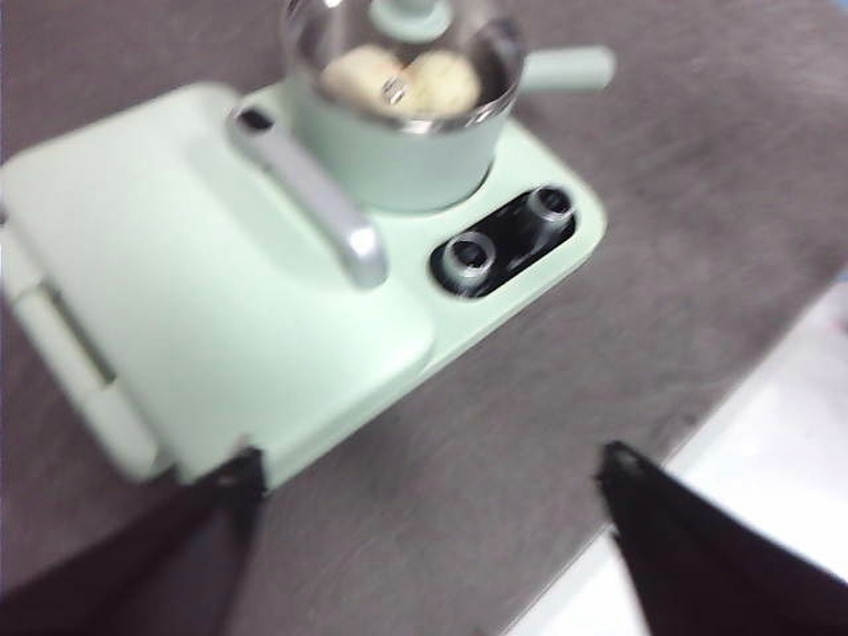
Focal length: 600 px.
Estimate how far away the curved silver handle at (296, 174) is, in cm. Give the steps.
True span ≈ 13.4 cm
Edges: (239, 109), (385, 277)
Apparent span = √((385 − 239)² + (277 − 109)²) = 223 px
Distance from the camera = focal length × true span / apparent span = 600 × 13.4 / 223 = 36.1 cm
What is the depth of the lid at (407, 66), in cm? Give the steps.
True span ≈ 14.6 cm
Edges: (290, 66), (522, 66)
Apparent span = 522 − 290 = 232 px
Distance from the camera = focal length × true span / apparent span = 600 × 14.6 / 232 = 37.8 cm
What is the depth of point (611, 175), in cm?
55.8
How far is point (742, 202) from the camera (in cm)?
56.8
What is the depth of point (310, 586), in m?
0.361
